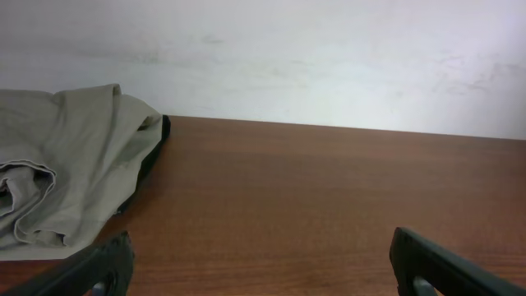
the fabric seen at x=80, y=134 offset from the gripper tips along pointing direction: 228 millimetres
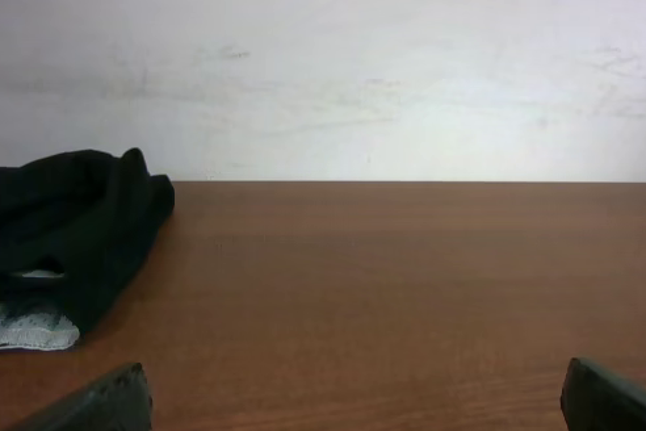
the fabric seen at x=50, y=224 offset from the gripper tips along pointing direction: 245 millimetres
